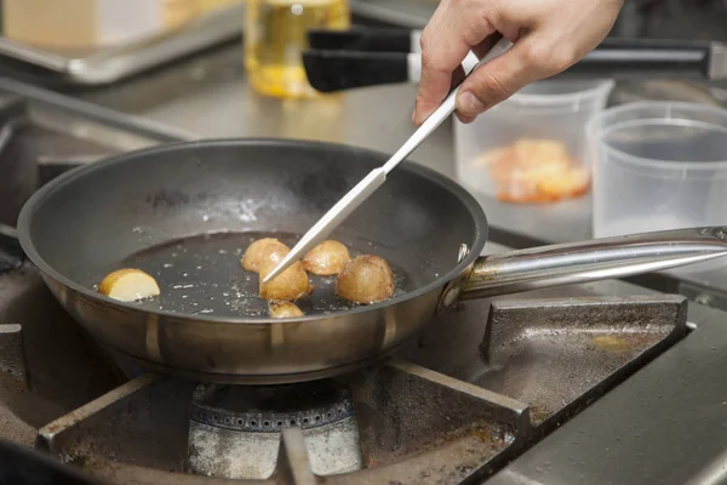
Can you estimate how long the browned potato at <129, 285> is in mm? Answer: 35 mm.
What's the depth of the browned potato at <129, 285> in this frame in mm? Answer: 962 mm.
